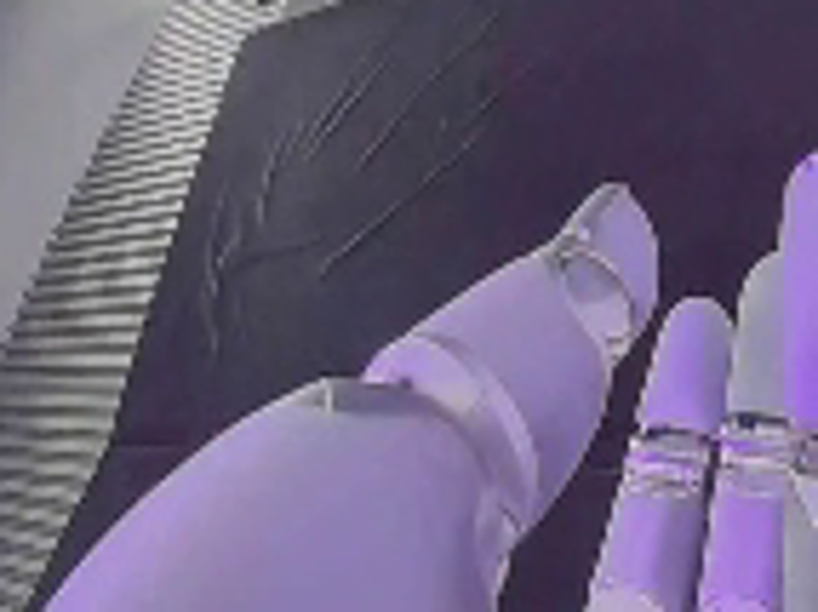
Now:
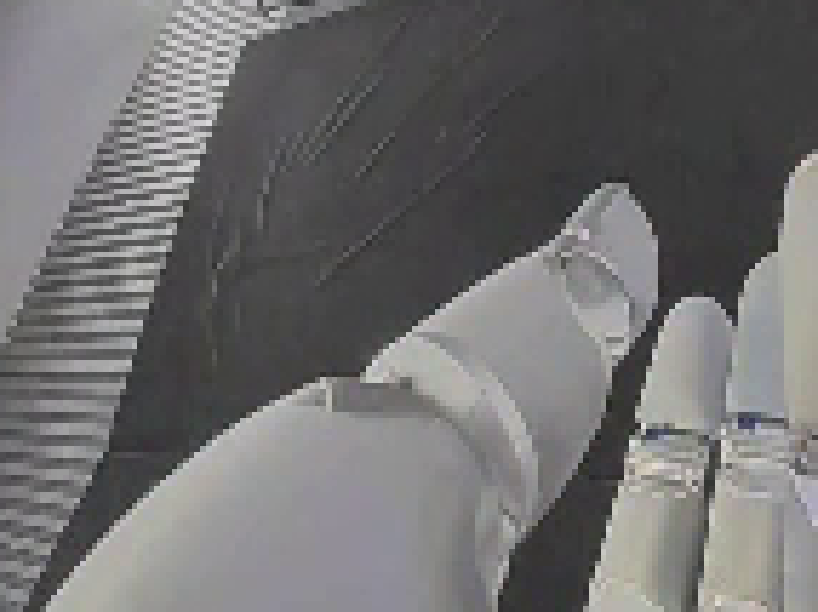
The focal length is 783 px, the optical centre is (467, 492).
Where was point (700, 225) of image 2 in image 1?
[700, 222]
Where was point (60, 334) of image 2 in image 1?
[61, 329]
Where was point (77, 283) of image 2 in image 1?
[78, 278]
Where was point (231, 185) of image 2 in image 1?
[231, 180]
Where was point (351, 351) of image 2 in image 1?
[351, 348]
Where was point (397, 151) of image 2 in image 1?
[398, 142]
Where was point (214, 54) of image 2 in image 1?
[212, 48]
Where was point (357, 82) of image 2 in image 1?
[357, 74]
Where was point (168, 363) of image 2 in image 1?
[169, 357]
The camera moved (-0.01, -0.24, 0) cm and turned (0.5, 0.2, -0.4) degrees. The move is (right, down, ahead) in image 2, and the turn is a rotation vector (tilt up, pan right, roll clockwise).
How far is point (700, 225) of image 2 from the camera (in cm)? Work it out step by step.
Match in image 1: (700, 222)
Lens distortion: too large to triangulate
Depth by eye ≈ 86.3 cm
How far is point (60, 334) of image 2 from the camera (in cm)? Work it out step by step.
Match in image 1: (61, 329)
Lens distortion: too large to triangulate
Depth by eye ≈ 146.9 cm
